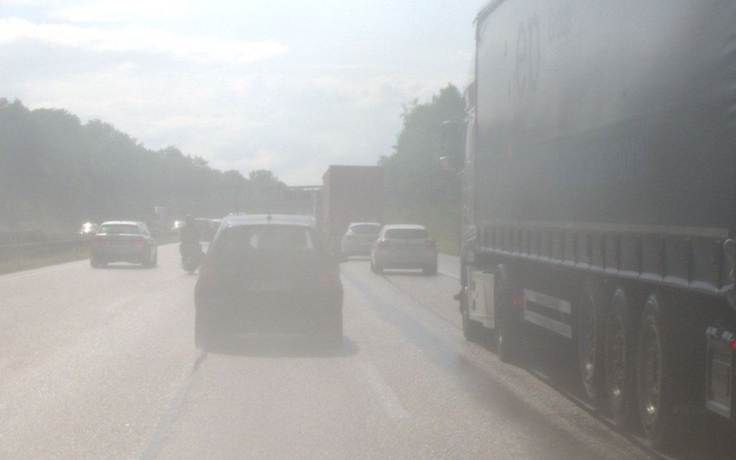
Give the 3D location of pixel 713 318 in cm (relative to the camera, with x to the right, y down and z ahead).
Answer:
(214, 55, 1249)

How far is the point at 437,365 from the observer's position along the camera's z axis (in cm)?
2129

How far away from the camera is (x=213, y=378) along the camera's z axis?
758 inches

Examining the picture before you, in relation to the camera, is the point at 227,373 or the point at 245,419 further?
the point at 227,373

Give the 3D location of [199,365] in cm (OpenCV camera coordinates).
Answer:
(-177, 141, 2086)

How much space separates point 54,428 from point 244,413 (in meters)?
1.82

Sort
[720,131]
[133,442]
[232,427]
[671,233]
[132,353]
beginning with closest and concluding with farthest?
[720,131], [671,233], [133,442], [232,427], [132,353]

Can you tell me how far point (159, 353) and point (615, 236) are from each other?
29.5ft

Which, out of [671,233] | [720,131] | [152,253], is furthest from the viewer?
[152,253]

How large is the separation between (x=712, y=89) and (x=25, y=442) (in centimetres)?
512

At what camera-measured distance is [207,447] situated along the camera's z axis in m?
13.9

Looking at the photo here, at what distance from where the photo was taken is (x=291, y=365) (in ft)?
69.7

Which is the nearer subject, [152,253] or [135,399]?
[135,399]

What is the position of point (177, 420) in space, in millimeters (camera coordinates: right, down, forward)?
(-1472, 1461, 15377)

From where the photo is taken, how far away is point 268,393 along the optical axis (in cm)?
1785

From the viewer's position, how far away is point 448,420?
1566 centimetres

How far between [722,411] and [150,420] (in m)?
6.14

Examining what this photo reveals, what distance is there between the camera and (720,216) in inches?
447

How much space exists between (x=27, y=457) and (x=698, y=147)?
4.72m

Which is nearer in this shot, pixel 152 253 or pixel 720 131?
pixel 720 131

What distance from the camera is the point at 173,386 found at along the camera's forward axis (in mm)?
18492

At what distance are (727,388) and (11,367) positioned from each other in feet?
33.1

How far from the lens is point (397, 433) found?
14.5 meters
